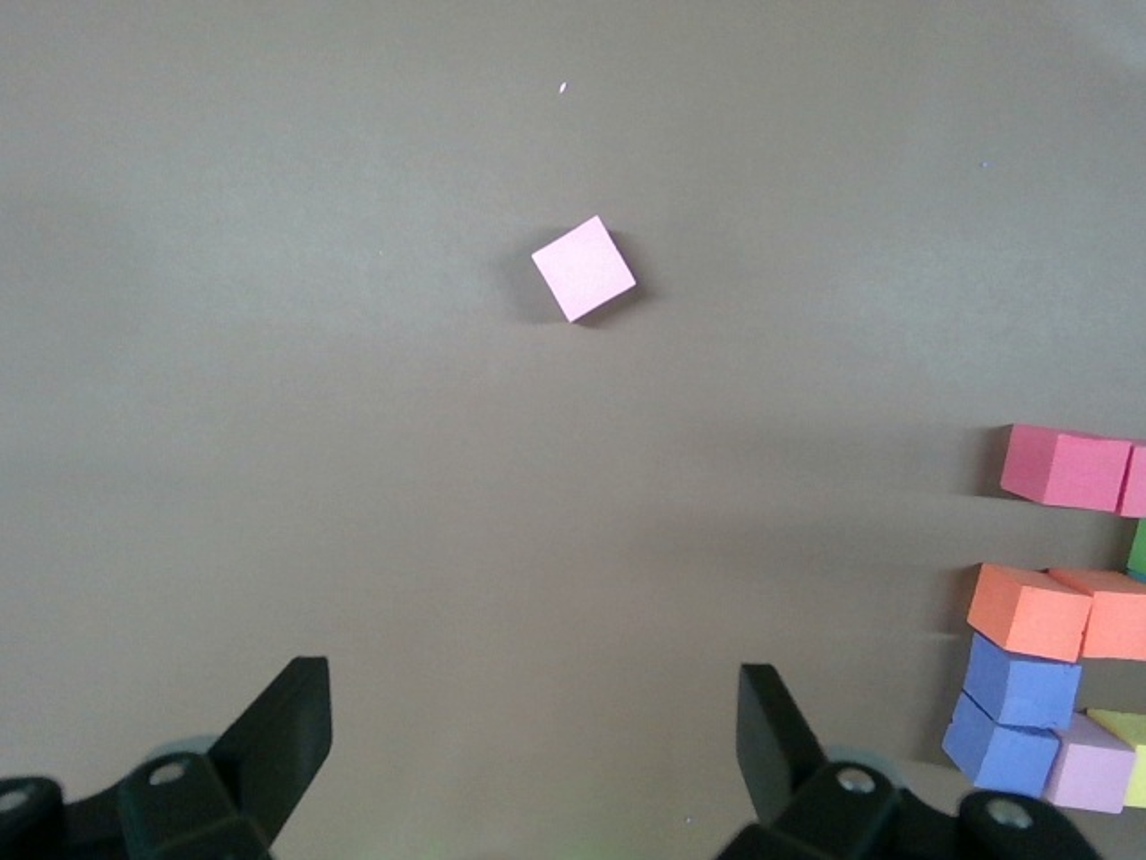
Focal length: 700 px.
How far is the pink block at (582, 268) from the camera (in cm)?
53.6
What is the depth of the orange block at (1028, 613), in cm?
62.3
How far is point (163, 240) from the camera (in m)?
0.602
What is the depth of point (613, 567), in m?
0.640
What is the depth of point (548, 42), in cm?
57.2
